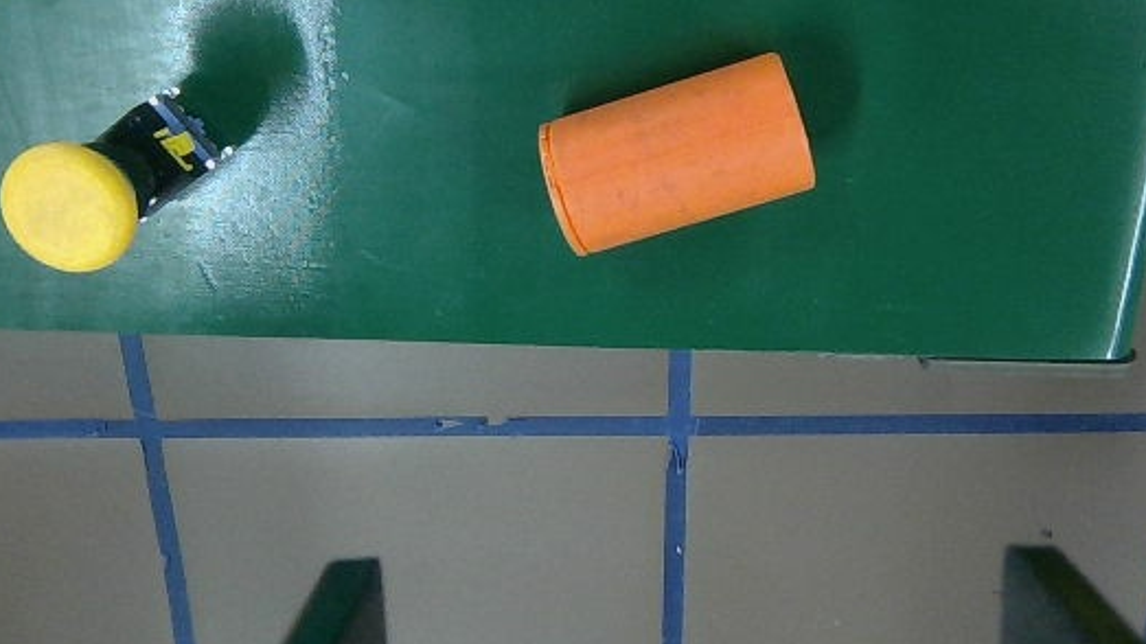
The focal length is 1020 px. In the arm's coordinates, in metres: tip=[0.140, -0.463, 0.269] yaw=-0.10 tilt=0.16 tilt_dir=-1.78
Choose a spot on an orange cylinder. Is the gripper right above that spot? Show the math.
Orange cylinder: pixel (702, 147)
Going straight down, the gripper lands at: (656, 236)
Error right in the image ≈ 0.015 m
Error up in the image ≈ 0.030 m
Image right, in the arm's axes = (cos(yaw), sin(yaw)) = (cos(-0.10), sin(-0.10)) = (0.995, -0.100)
Image up, in the arm's axes = (-sin(yaw), cos(yaw)) = (0.100, 0.995)
Move = error right * image right + error up * image up = 0.015 * (0.995, -0.100) + 0.030 * (0.100, 0.995) = (0.018, 0.028) m
Target = tip + move = (0.140, -0.463) + (0.018, 0.028) = (0.158, -0.435) m
Distance to move = sqrt(0.018^2 + 0.028^2) = 0.033 m
Lined up (within 0.02 m)? 0.033 >= 0.02, so no
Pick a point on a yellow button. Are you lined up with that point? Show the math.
Yellow button: pixel (69, 207)
Going straight down, the gripper lands at: (656, 236)
Error right in the image ≈ -0.171 m
Error up in the image ≈ 0.024 m
Image right, in the arm's axes = (cos(yaw), sin(yaw)) = (cos(-0.10), sin(-0.10)) = (0.995, -0.100)
Image up, in the arm's axes = (-sin(yaw), cos(yaw)) = (0.100, 0.995)
Move = error right * image right + error up * image up = -0.171 * (0.995, -0.100) + 0.024 * (0.100, 0.995) = (-0.168, 0.041) m
Target = tip + move = (0.140, -0.463) + (-0.168, 0.041) = (-0.028, -0.422) m
Distance to move = sqrt((-0.168)^2 + 0.041^2) = 0.173 m
Lined up (within 0.02 m)? 0.173 >= 0.02, so no
